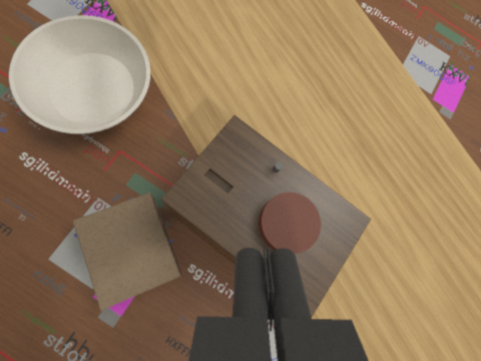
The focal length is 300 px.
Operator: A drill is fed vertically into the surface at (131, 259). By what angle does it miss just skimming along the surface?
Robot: 90 degrees
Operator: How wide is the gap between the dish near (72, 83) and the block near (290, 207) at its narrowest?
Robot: 67 mm
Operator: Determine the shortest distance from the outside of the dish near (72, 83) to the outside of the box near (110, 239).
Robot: 55 mm
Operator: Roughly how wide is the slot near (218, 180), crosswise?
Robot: 6 mm
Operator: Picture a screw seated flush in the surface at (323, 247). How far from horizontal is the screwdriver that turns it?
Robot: 90 degrees
